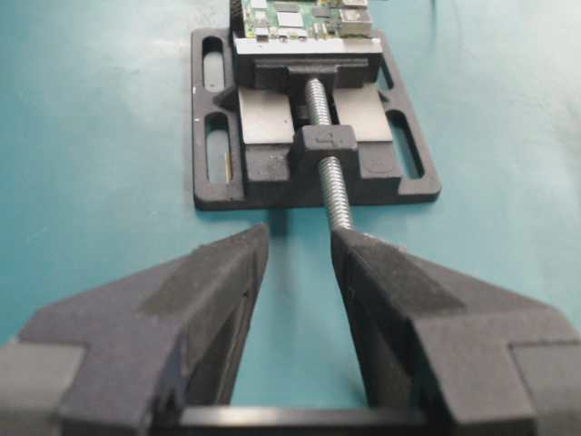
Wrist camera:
I wonder if the point at [410, 139] is further away from the camera than the point at [115, 248]. Yes or no?
Yes
Guess how far the point at [273, 17] is from the lens. In m, please.
The point at [273, 17] has a depth from the camera of 0.423 metres.
For this image, determine the depth of the point at [126, 96]. In m, please.
Along the camera's viewing axis, the point at [126, 96] is 0.441 metres out.
Give me the depth of the point at [88, 142]. In m, please.
From the lens, the point at [88, 142] is about 0.407 metres away.
Give the 3D distance separating the point at [126, 96] and the point at [88, 142]. In m, please.
distance from the point at [126, 96] to the point at [88, 142] is roughly 0.055 metres
Is the point at [576, 218] nearer to the camera than the point at [487, 102], or the other way round?
Out of the point at [487, 102] and the point at [576, 218], closest to the camera is the point at [576, 218].
Tell me how far it is between the point at [115, 248] and the point at [410, 139]. In m, please.
The Euclidean distance from the point at [115, 248] to the point at [410, 139] measures 0.222 metres.
